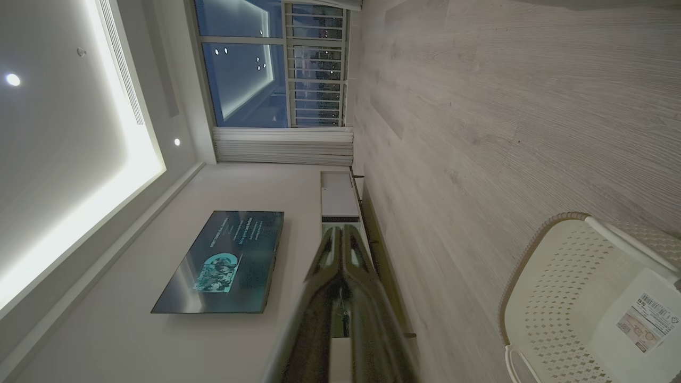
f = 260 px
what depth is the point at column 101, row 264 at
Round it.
About 7 feet from the camera.

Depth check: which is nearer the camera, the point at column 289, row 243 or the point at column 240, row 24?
The point at column 289, row 243 sits closer.

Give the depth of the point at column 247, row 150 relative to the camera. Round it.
Looks like 13 feet.

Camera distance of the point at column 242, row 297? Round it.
The camera is 6 feet from the point at column 242, row 297.

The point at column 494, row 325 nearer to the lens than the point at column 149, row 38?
yes

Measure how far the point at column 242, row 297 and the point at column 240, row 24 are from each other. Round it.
Looks like 12 feet.

